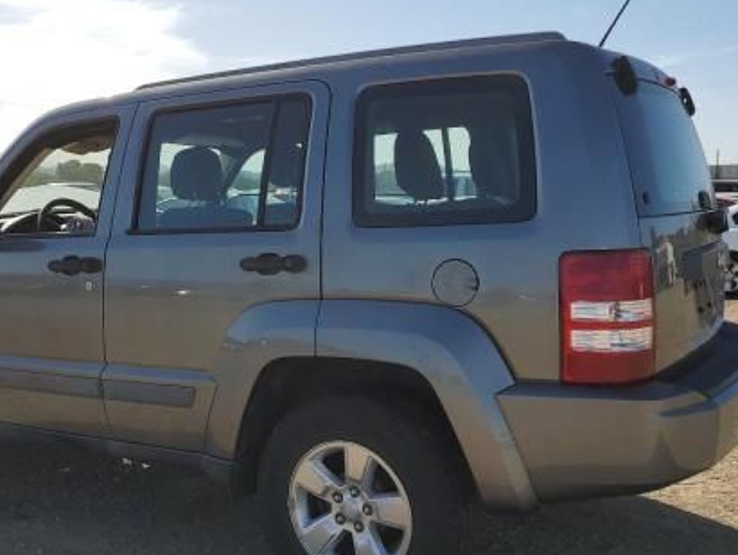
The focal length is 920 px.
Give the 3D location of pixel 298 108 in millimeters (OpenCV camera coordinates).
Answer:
(-268, -642, 3495)

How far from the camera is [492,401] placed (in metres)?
2.96

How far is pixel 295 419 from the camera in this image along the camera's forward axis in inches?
132

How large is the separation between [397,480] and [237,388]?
70cm

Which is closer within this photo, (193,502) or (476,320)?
(476,320)

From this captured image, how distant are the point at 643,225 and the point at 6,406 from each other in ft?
9.53

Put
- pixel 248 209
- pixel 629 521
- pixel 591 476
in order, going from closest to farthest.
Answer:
pixel 591 476
pixel 248 209
pixel 629 521

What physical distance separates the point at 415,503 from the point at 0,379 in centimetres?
211

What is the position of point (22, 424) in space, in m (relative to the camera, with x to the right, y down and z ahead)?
(-1.59, 0.68, 4.13)

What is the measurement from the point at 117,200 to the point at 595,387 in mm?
2112

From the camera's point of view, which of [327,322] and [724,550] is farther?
[724,550]

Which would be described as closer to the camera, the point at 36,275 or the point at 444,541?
the point at 444,541

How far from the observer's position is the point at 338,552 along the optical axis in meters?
3.40

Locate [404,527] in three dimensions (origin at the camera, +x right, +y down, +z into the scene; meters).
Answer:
(0.12, 0.87, 3.18)

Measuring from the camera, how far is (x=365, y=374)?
3.30 m

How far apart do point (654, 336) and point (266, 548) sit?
196cm

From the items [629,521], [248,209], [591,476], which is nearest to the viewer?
[591,476]

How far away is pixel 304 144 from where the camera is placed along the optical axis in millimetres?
3441

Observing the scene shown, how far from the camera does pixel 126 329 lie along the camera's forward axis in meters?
3.70

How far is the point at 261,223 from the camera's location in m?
3.48

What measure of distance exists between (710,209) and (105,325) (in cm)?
253

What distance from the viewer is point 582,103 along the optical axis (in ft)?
9.85

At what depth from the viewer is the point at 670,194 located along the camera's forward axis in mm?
3315
